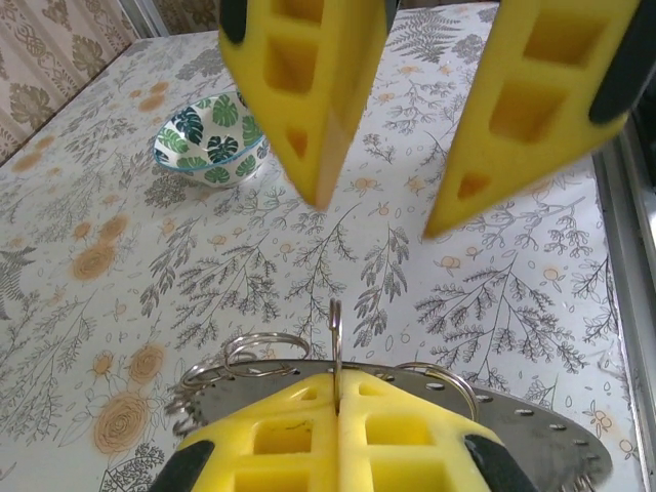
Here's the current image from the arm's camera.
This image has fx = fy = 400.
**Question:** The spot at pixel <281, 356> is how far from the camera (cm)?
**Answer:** 27.9

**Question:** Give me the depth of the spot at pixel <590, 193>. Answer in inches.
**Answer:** 12.1

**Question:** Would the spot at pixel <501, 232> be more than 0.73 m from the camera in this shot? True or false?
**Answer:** false

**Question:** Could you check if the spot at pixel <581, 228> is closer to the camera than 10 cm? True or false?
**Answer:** false

